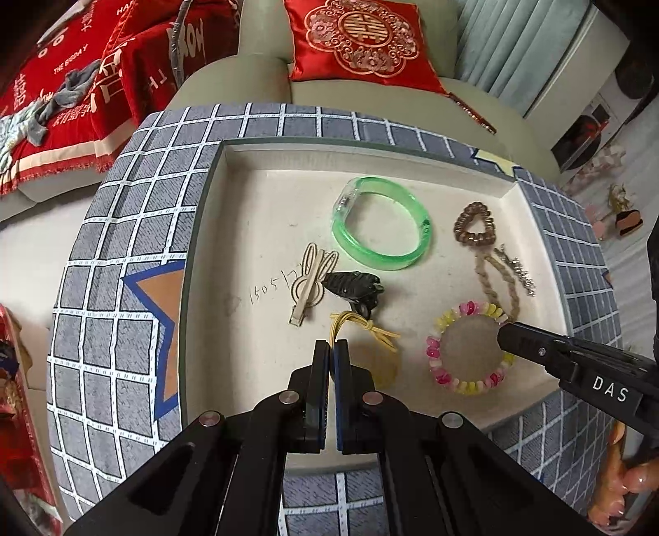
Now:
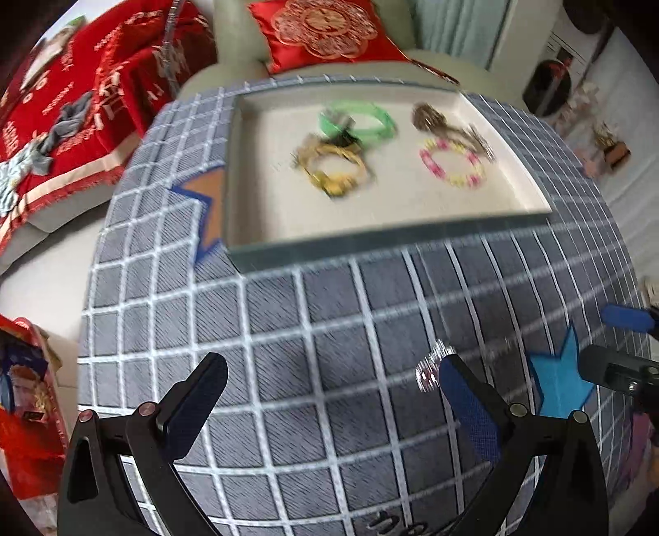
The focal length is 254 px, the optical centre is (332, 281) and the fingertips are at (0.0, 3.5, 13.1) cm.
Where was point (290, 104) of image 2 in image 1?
[296, 165]
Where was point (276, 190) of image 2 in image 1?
[253, 342]
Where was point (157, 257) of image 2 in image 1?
[114, 384]
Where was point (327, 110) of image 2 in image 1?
[345, 194]
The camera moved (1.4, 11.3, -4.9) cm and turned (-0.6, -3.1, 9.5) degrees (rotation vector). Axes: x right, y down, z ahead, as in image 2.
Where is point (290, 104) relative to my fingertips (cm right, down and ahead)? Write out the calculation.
Match in image 1: (296, 165)
Lens distortion: too large to triangulate
Estimated depth: about 23.9 cm
Right of the camera: about -4.9 cm
Down from the camera: about -20.4 cm
Offset = (right, down, depth) - fingertips = (-4.9, -20.4, 23.9) - (0.0, 3.5, 13.1) = (-4.9, -23.9, 10.8) cm
Between the fingers? no
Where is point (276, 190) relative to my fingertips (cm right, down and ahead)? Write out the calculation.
Match in image 1: (253, 342)
Lens distortion: small
With the camera's turn undone = (253, 342) rotated by (0.6, 3.1, -9.5) degrees = (279, 349)
Parallax in y = 349 - 190 = 159 px
Pixels from centre = 349 - 281 = 68 px
Depth = (focal length * move down - pixels from centre * move ahead) / parallax = (254 * 11.3 - 68 * (-4.9)) / 159 = (2870.2 - (-333.2)) / 159 = 3203.4 / 159 = 20.1 cm
Right of the camera: about -4.7 cm
Down from the camera: about -7.7 cm
Offset = (right, down, depth) - fingertips = (-4.7, -7.7, 20.1) - (0.0, 3.5, 13.1) = (-4.7, -11.2, 7.0) cm
Between the fingers? no
